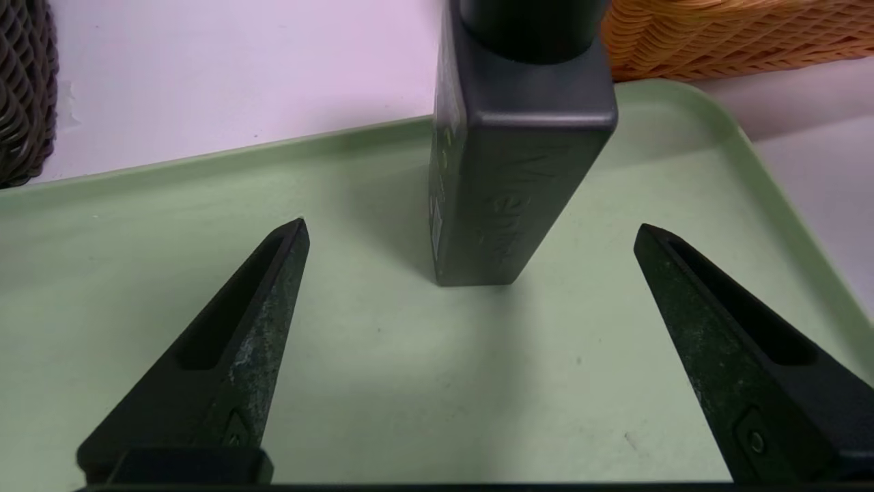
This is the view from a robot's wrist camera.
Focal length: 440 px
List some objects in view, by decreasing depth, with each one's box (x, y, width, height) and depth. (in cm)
orange wicker basket: [602, 0, 272, 81], 18.4 cm
green tray: [0, 81, 874, 410], 17.1 cm
black rectangular bottle: [429, 0, 188, 286], 9.1 cm

